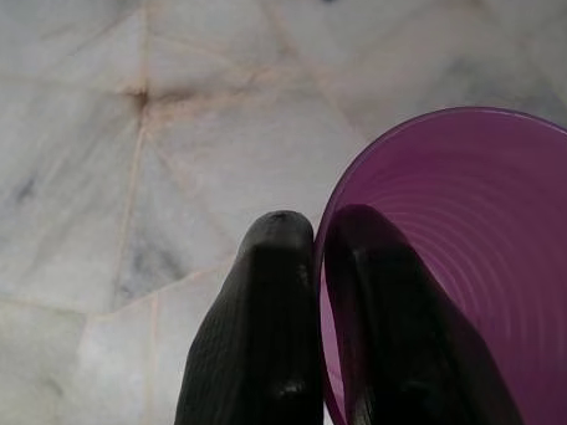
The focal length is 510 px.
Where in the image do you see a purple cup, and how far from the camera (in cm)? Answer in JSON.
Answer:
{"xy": [512, 303], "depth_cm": 13.5}

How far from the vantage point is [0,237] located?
2.462 feet

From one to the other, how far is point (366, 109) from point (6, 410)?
66.2 centimetres

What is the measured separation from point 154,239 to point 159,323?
0.118 meters

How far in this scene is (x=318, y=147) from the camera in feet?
2.324

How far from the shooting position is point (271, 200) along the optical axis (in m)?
0.707

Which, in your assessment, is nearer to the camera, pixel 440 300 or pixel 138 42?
pixel 440 300

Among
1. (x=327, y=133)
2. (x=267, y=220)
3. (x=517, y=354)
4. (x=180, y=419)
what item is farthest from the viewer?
(x=327, y=133)

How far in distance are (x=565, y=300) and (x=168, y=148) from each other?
2.180 ft

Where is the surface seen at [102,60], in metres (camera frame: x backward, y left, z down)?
(-0.768, 0.281, -0.236)

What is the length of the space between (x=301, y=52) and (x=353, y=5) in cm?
10.9

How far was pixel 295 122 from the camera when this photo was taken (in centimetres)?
71.6

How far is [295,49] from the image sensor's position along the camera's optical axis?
0.728 metres

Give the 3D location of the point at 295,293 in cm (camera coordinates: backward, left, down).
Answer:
(-6.7, -0.1, 1.1)

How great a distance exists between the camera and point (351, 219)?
91mm

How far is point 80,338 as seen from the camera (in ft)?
2.353

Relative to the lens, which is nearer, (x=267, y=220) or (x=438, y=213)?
(x=267, y=220)

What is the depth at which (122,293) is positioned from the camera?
71.7 cm
